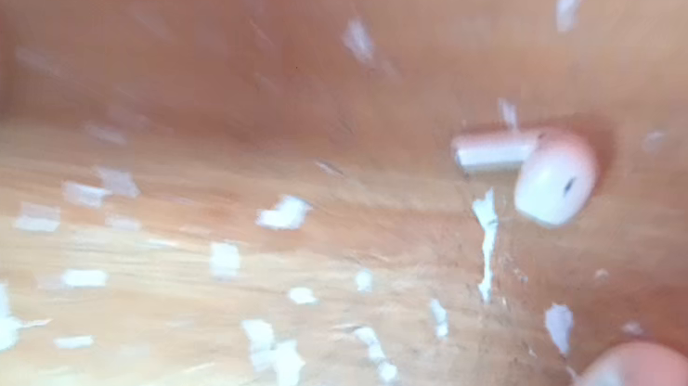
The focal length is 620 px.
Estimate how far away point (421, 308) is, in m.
0.151
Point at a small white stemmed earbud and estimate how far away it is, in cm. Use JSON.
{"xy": [558, 173], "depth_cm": 13.4}
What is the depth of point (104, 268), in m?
0.180
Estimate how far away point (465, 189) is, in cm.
15.0
